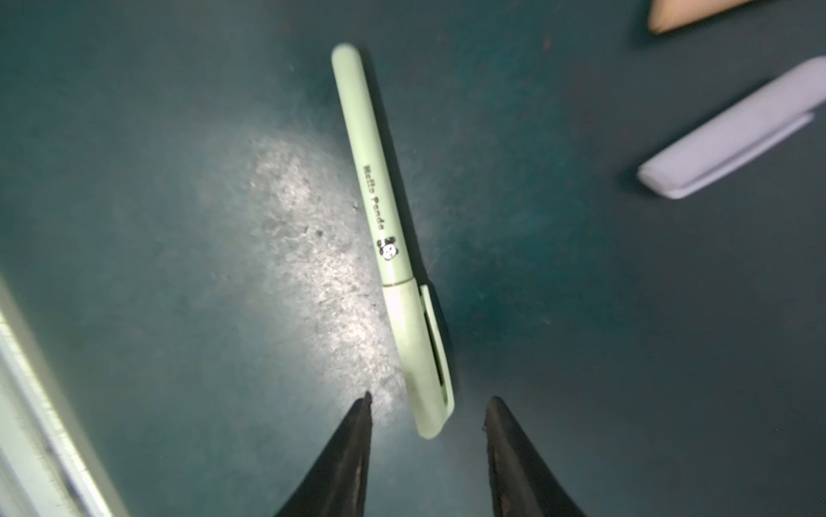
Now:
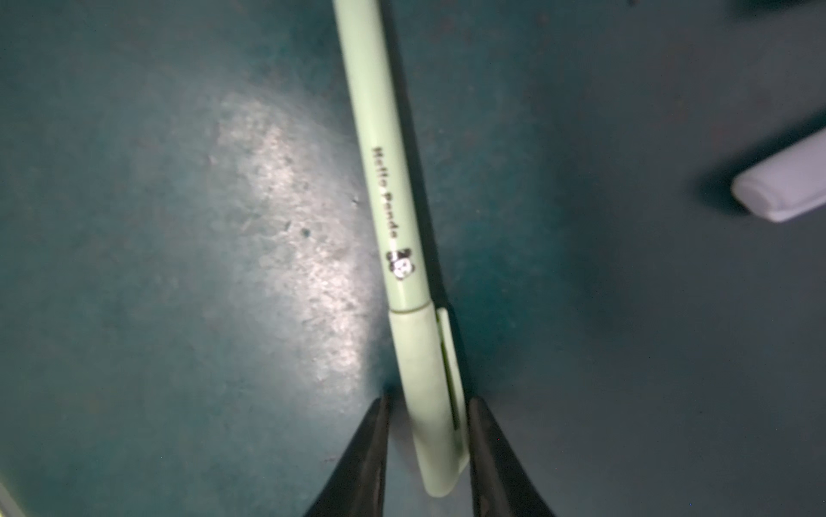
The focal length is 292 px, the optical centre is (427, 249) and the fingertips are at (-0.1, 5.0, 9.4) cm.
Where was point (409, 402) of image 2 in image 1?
[401, 356]
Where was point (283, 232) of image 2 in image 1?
[303, 234]
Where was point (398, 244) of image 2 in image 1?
[385, 234]
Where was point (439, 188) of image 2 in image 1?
[416, 192]
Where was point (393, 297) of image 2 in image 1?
[384, 275]
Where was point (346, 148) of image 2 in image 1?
[347, 169]
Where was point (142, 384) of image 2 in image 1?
[200, 359]
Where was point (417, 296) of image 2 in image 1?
[402, 272]
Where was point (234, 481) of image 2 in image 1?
[269, 439]
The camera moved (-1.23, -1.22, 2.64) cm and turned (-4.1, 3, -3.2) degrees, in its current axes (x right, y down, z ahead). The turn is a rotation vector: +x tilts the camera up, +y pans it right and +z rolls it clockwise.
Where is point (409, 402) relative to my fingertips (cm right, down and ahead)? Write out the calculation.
Match in image 1: (401, 356)
Lens distortion: small
Without the rotation = (401, 356) rotated by (4.1, -3, 3.2) degrees = (381, 331)
Parallax in y = 331 - 402 = -71 px
Pixels from centre = 331 - 249 = 82 px
Depth = (focal length * move down - pixels from centre * move ahead) / parallax = (292 * (-1.22) - 82 * 2.64) / (-71) = (-356.24 - 216.48) / (-71) = -572.72 / (-71) = 8.1 cm
Right of the camera ~ -0.5 cm
Down from the camera ~ 4.0 cm
From the fingertips = (right, down, depth) - fingertips = (-0.5, 4.0, 8.1) - (-0.1, 5.0, 9.4) = (-0.4, -1.0, -1.3) cm
Is that point where the fingertips would close? maybe
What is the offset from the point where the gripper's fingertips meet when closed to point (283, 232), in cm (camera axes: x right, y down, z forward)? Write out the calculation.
Match in image 1: (303, 234)
Lens distortion: small
Without the rotation = (303, 234) rotated by (4.1, -3, 3.2) degrees = (285, 205)
Parallax in y = 205 - 232 = -27 px
Pixels from centre = 205 - 249 = -44 px
Depth = (focal length * move down - pixels from centre * move ahead) / parallax = (292 * (-1.22) - (-44) * 2.64) / (-27) = (-356.24 - (-116.16)) / (-27) = -240.08 / (-27) = 8.9 cm
Right of the camera = (x - centre x) * depth / focal length = (283 - 427) * 8.9 / 292 = -4.4 cm
Down from the camera = (y - centre y) * depth / focal length = (232 - 249) * 8.9 / 292 = -0.5 cm
From the fingertips = (right, down, depth) - fingertips = (-4.4, -0.5, 8.9) - (-0.1, 5.0, 9.4) = (-4.3, -5.5, -0.5) cm
Is that point where the fingertips would close? no
